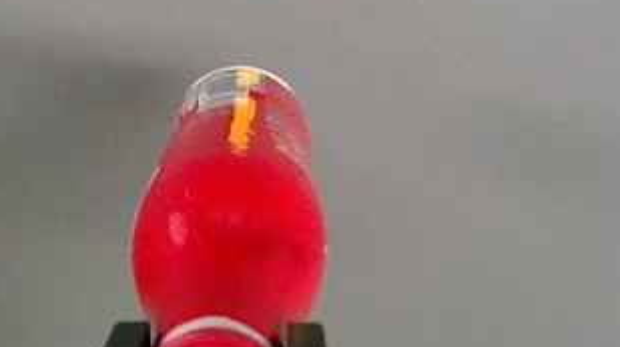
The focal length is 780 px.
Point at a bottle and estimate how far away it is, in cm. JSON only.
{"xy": [231, 231], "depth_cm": 17.6}
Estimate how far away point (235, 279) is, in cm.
16.8
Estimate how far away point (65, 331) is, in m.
0.573
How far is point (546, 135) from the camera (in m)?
0.526
